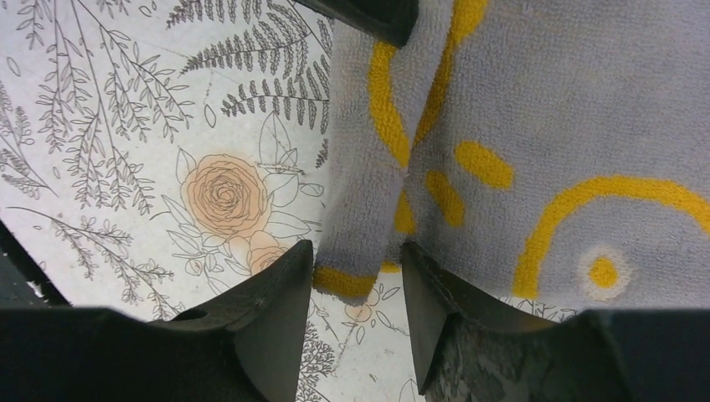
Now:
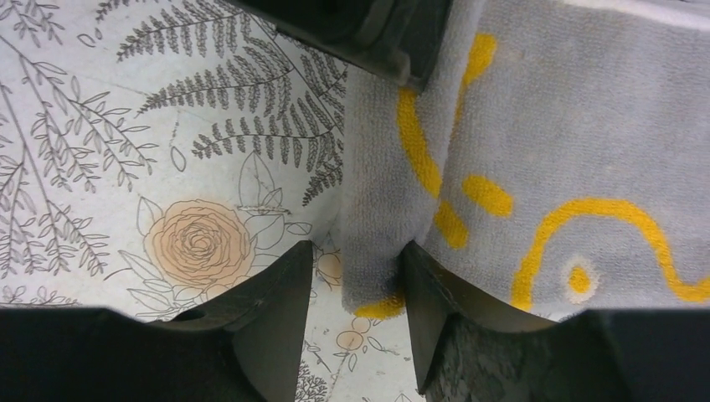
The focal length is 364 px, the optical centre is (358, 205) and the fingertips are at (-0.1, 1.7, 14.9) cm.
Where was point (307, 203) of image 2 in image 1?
[320, 165]
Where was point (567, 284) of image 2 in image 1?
[586, 275]
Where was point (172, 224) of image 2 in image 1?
[203, 175]
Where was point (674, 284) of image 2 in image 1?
out of view
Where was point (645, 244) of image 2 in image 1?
[703, 238]
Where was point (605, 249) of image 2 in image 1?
[644, 239]
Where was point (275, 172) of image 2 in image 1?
[292, 133]
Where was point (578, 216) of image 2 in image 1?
[605, 197]
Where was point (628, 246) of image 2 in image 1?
[677, 239]
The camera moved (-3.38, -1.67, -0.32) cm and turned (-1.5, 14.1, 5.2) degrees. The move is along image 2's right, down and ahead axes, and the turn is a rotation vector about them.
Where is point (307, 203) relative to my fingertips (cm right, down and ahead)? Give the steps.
Same point in image 1: (320, 165)
Lens distortion: small
With the camera's turn undone = (320, 165) rotated by (1.5, -14.1, -5.2) degrees = (221, 161)
Parallax in x = 221 - 307 = -86 px
Pixels from centre = 221 - 358 = -137 px
Depth = (focal length × move right - pixels from centre × move ahead) / parallax = (364 × (-3.38) - (-137) × (-0.32)) / (-86) = (-1230.32 - 43.84) / (-86) = -1274.16 / (-86) = 14.8 cm
Right of the camera = (x - centre x) × depth / focal length = (307 - 358) × 14.8 / 364 = -2.1 cm
Down from the camera = (y - centre y) × depth / focal length = (203 - 205) × 14.8 / 364 = -0.1 cm
From the fingertips = (right, down, depth) - fingertips = (-2.1, -0.1, 14.8) - (-0.1, 1.7, 14.9) = (-2.0, -1.8, -0.1) cm
Between the fingers? maybe
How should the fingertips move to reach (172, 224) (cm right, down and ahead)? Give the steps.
Same point in image 1: (203, 175)
Lens distortion: small
With the camera's turn undone = (203, 175) rotated by (1.5, -14.1, -5.2) degrees = (79, 181)
Parallax in x = 79 - 172 = -93 px
Pixels from centre = 79 - 358 = -279 px
Depth = (focal length × move right - pixels from centre × move ahead) / parallax = (364 × (-3.38) - (-279) × (-0.32)) / (-93) = (-1230.32 - 89.28) / (-93) = -1319.6 / (-93) = 14.2 cm
Right of the camera = (x - centre x) × depth / focal length = (172 - 358) × 14.2 / 364 = -7.3 cm
Down from the camera = (y - centre y) × depth / focal length = (224 - 205) × 14.2 / 364 = 0.7 cm
From the fingertips = (right, down, depth) - fingertips = (-7.3, 0.7, 14.2) - (-0.1, 1.7, 14.9) = (-7.2, -1.0, -0.7) cm
Between the fingers? no
